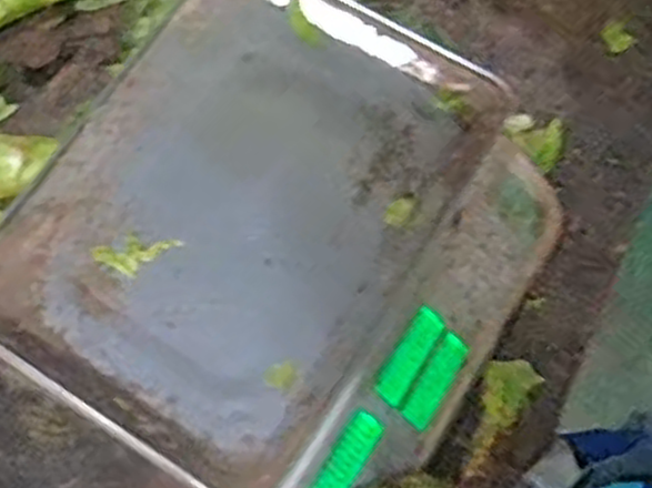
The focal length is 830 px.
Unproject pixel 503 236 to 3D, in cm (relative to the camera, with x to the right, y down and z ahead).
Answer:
(12.6, -0.5, 60.8)

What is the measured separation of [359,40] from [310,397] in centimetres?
25.3

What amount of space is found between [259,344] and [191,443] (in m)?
0.07

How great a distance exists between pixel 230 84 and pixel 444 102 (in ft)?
0.49

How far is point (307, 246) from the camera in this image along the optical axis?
0.54 metres

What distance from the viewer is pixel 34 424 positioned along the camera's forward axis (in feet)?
1.94

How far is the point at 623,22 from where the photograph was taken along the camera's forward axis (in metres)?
0.74

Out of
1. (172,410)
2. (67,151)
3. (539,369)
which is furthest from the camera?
(539,369)

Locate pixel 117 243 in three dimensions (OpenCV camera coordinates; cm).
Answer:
(-13.6, 0.0, 52.5)

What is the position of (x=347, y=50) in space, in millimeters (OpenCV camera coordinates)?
(13, -136, 588)

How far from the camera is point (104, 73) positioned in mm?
701

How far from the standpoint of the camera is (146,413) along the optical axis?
48.5 centimetres

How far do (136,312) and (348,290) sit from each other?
0.14 m

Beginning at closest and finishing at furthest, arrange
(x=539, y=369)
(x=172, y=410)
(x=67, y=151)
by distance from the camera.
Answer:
(x=172, y=410) → (x=67, y=151) → (x=539, y=369)

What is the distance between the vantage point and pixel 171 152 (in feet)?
1.81

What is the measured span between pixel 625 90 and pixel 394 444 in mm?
369

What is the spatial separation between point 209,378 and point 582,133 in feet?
1.26

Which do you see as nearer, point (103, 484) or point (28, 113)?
point (103, 484)

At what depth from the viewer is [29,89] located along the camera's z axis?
2.257 feet

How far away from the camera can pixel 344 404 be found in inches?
20.62

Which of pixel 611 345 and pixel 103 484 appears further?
pixel 611 345

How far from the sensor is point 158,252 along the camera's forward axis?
526mm
